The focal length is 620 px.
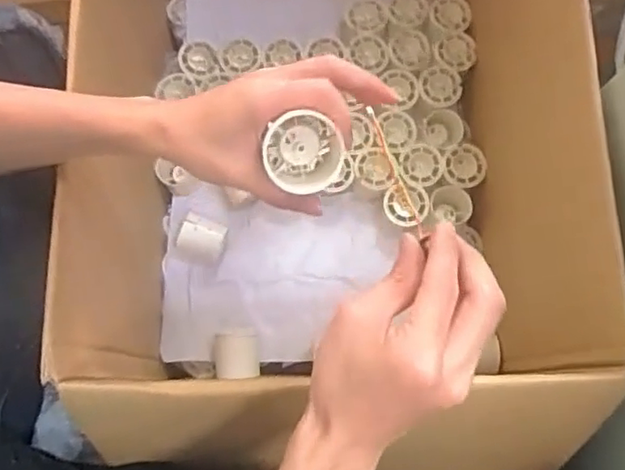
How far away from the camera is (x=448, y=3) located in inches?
32.36

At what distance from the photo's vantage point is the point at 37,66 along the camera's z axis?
482mm

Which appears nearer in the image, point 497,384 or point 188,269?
point 497,384

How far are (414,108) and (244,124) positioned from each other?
46.2 centimetres

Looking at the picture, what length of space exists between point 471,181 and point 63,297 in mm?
508

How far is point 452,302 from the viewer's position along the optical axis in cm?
30.5

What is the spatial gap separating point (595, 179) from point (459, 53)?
9.41 inches

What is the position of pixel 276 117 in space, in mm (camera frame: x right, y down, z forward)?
(-23, -74, 392)

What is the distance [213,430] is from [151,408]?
0.199 ft

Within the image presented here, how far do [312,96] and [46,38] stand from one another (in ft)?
0.790

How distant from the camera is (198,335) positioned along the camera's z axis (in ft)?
2.528

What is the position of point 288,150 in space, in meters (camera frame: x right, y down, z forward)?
(-0.016, -0.056, 0.413)

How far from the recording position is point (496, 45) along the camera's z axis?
817 mm

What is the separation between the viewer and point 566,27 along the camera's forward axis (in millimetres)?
762

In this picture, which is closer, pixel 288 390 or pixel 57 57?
pixel 288 390

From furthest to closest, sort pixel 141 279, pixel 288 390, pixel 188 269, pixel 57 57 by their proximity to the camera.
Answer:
pixel 188 269
pixel 141 279
pixel 57 57
pixel 288 390

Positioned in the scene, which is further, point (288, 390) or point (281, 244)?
point (281, 244)

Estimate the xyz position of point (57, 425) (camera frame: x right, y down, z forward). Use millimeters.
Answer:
(-251, 188, 611)

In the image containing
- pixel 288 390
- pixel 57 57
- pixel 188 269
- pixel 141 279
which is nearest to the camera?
pixel 288 390

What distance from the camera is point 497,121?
847mm

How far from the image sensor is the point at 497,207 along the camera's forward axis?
0.859 meters

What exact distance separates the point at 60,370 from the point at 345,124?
0.268 meters

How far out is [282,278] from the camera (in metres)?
0.796
